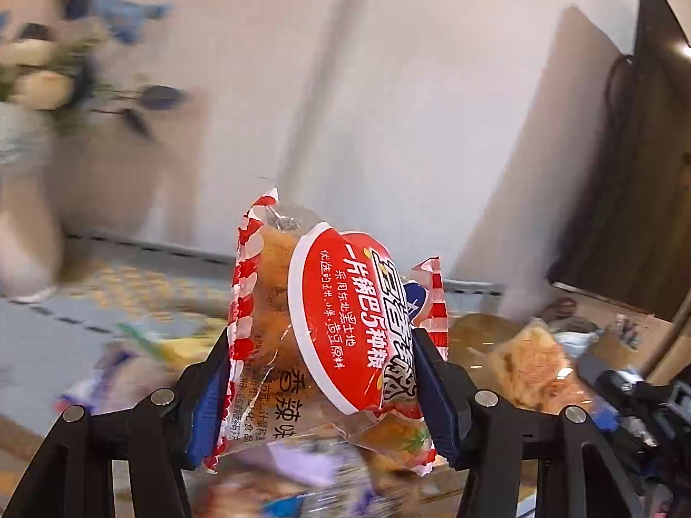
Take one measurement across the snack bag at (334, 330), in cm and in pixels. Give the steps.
True span ≈ 5.8 cm
Endpoints: (227, 328), (411, 333)
Span in pixels = √((411 - 227)² + (333 - 328)²) = 184 px
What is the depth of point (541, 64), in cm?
30.0
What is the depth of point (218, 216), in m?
0.362
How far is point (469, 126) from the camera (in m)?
0.341
